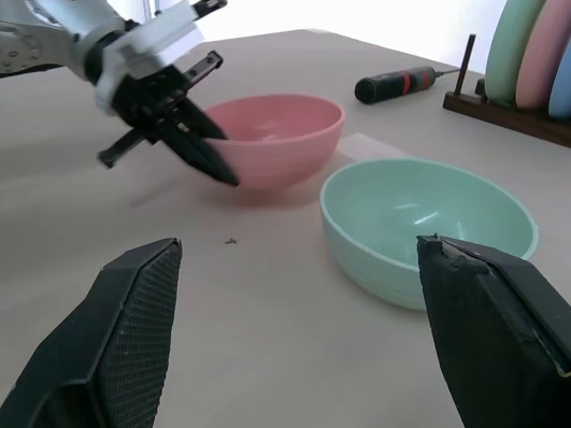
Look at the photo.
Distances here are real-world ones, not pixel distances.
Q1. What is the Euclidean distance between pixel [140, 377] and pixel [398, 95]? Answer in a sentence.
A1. Measured point to point, pixel [140, 377] and pixel [398, 95] are 60.4 cm apart.

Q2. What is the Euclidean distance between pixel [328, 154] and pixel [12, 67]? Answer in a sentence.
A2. Measured point to point, pixel [328, 154] and pixel [12, 67] are 25.3 cm apart.

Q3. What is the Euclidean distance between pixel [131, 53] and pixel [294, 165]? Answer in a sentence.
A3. Measured point to point, pixel [131, 53] and pixel [294, 165] are 14.0 cm apart.

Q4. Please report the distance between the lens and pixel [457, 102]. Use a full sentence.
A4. The distance between the camera and pixel [457, 102] comes out to 57.7 cm.

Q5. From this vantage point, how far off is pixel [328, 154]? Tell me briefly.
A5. Pixel [328, 154] lies at roughly 35.2 cm from the camera.

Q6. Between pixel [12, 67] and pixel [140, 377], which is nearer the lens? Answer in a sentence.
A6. When pixel [140, 377] and pixel [12, 67] are compared by distance to the camera, the closer is pixel [140, 377].

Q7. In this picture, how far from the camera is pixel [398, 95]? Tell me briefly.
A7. Pixel [398, 95] has a depth from the camera of 61.0 cm.

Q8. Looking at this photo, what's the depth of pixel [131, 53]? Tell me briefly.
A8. Measured from the camera, pixel [131, 53] is 26.2 cm away.

